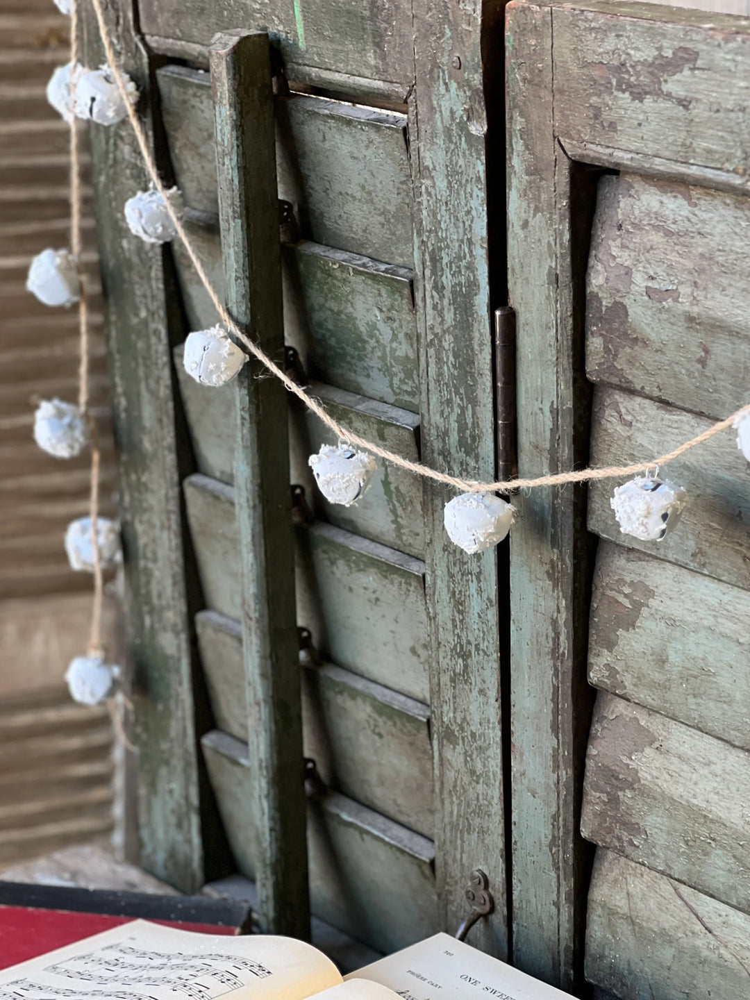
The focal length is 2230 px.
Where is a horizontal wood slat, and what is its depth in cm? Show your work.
Pixel: (309, 164)
Edge pixels: (163, 108), (411, 210)
Apparent span = √((411 - 163)² + (210 - 108)²) = 268 px
Actual span ≈ 12.0 cm
Distance = focal length × actual span / apparent span = 2230 × 12.0 / 268 = 99.9 cm
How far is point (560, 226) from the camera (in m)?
0.893
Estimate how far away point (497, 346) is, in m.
0.929
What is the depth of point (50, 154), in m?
1.262
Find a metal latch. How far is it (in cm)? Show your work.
Pixel: (476, 902)
Edge pixels: (464, 940), (483, 872)
Apparent span = √((483 - 464)² + (940 - 872)²) = 71 px
Actual span ≈ 3.3 cm
Distance = focal length × actual span / apparent span = 2230 × 3.3 / 71 = 103.6 cm
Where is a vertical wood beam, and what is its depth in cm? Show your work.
Pixel: (259, 480)
Edge pixels: (238, 39), (294, 935)
Apparent span = √((294 - 238)² + (935 - 39)²) = 898 px
Actual span ≈ 42.1 cm
Distance = focal length × actual span / apparent span = 2230 × 42.1 / 898 = 104.5 cm
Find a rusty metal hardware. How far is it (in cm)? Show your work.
Pixel: (505, 392)
Edge pixels: (505, 306), (507, 478)
Apparent span = √((507 - 505)² + (478 - 306)²) = 172 px
Actual span ≈ 7.2 cm
Distance = focal length × actual span / apparent span = 2230 × 7.2 / 172 = 93.3 cm
